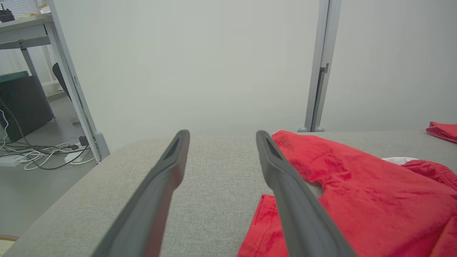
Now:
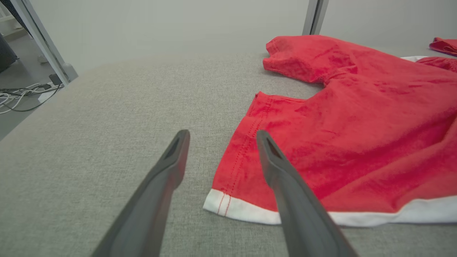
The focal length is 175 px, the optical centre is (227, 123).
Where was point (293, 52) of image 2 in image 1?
[293, 152]
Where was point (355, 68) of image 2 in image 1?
[348, 174]
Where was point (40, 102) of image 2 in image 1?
[66, 162]
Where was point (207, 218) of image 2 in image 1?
out of view
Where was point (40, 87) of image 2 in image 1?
[69, 148]
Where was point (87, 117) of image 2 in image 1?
[117, 208]
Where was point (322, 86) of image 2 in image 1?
[321, 188]
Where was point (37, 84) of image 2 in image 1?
[66, 143]
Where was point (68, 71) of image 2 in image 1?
[98, 138]
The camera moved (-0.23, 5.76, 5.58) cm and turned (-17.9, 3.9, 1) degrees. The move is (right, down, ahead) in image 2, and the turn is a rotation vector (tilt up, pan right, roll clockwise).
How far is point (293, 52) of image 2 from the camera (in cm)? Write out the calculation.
Same point in image 1: (293, 152)
Lens distortion: small
Without the rotation = (293, 152) rotated by (17.9, -3.9, -1) degrees = (280, 96)
Disparity in y = 96 - 52 = 44 px
Pixels from centre = 96 - 123 = -27 px
Depth = (focal length * move down - pixels from centre * move ahead) / disparity = (175 * 5.76 - (-27) * 5.58) / 44 = (1008 - (-150.66)) / 44 = 1158.66 / 44 = 26.3 cm
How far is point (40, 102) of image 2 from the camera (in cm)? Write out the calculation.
Same point in image 1: (66, 162)
Lens distortion: too large to triangulate
Estimated depth ≈ 94.1 cm
